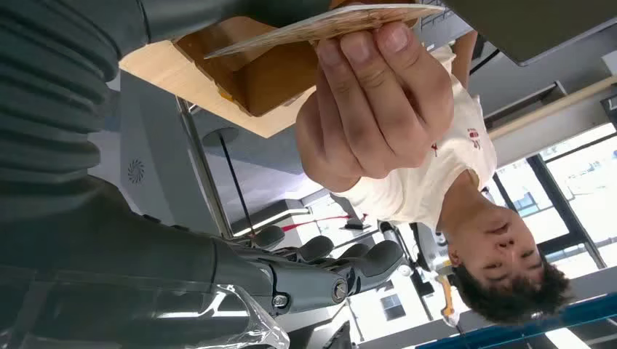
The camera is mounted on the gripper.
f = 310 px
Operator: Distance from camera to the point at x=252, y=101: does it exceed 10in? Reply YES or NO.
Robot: YES
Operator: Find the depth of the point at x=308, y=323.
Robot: 540.2cm, roughly.
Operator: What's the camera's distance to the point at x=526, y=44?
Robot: It's roughly 21.5cm from the lens.
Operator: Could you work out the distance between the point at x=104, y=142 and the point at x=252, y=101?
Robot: They're about 203.7cm apart.
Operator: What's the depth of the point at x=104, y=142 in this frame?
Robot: I'd say 194.6cm.
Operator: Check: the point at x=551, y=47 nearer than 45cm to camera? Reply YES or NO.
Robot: YES
